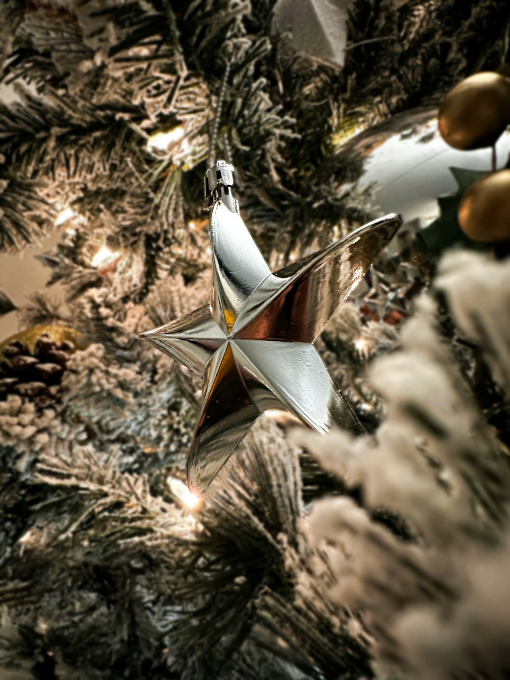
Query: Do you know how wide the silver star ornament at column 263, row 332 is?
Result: The span of the silver star ornament at column 263, row 332 from edge to edge is 8.4 centimetres.
